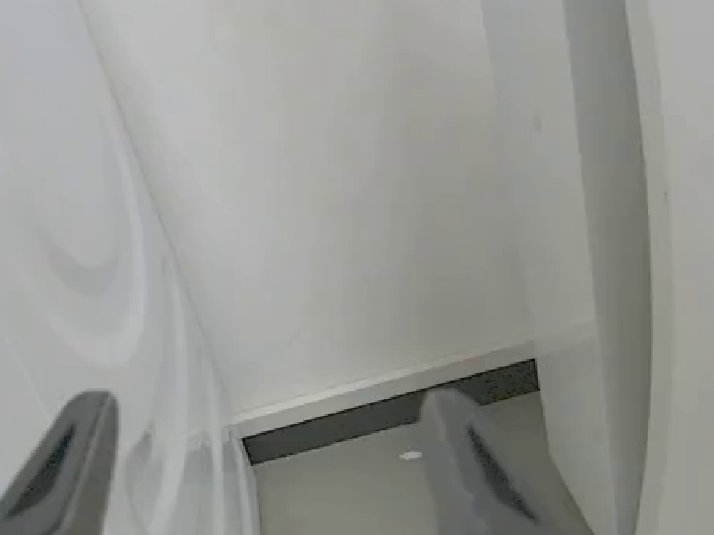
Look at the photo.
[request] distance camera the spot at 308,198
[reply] 30.5 in, roughly.
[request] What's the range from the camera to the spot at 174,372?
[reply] Around 22.9 in.
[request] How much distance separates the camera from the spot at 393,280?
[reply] Somewhere near 32.2 in.
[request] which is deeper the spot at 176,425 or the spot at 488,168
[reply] Farther: the spot at 488,168
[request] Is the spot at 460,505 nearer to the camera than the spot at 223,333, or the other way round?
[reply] The spot at 460,505.
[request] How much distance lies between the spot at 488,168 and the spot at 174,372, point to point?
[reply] Looks like 14.8 in.
